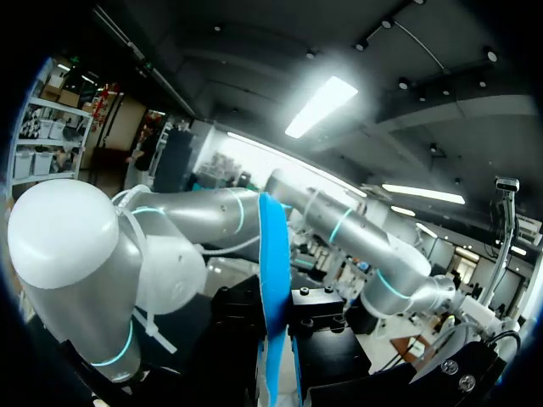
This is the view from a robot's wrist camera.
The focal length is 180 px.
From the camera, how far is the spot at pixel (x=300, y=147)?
roughly 476 centimeters
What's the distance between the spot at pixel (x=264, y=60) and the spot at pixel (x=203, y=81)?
roughly 222 centimeters
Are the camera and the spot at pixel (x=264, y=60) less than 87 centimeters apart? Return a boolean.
false
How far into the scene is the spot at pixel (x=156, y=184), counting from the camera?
roughly 165 centimeters
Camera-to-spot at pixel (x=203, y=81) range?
roughly 335 centimeters
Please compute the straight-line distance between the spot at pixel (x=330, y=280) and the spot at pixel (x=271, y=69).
roughly 324 centimeters
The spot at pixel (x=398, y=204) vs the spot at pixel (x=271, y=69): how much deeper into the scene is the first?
roughly 272 centimeters
